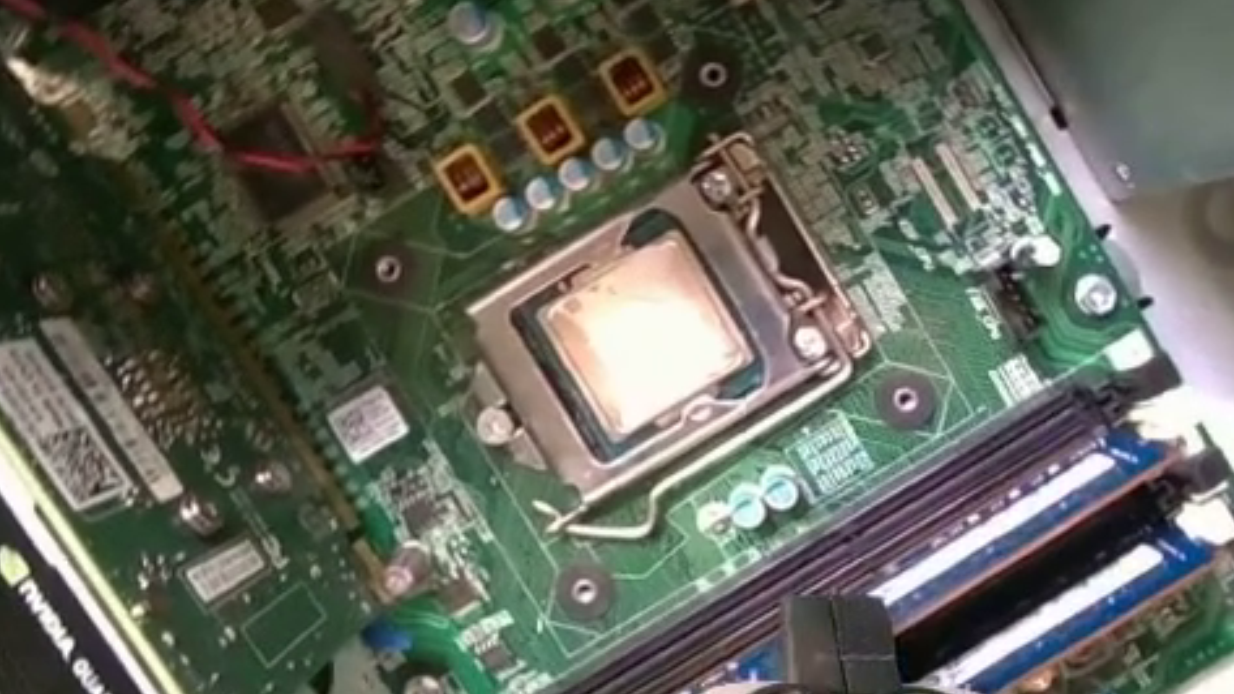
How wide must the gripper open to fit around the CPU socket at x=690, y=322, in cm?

4.8 cm

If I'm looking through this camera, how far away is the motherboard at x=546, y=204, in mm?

197 mm

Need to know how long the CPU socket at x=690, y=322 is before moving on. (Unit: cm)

7.2 cm

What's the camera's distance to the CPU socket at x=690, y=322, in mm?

201 mm

